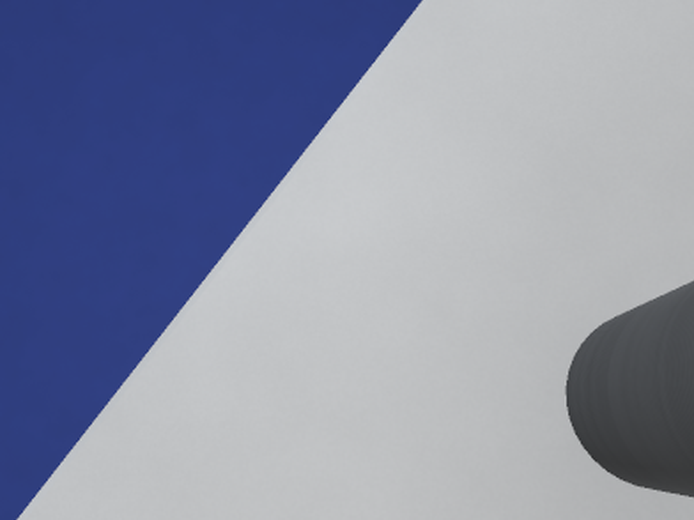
Of the two, the spot at column 475, row 92 and the spot at column 273, row 121, the farther is the spot at column 273, row 121.
The estimated depth of the spot at column 489, row 107 from the camera is 0.132 meters.
The camera is separated from the spot at column 77, row 306 by 0.975 meters.
The range from the camera to the spot at column 317, row 23 is 1.087 meters.
The spot at column 358, row 262 has a depth from the camera of 0.125 meters.
The photo places the spot at column 466, row 407 at a depth of 0.117 meters.
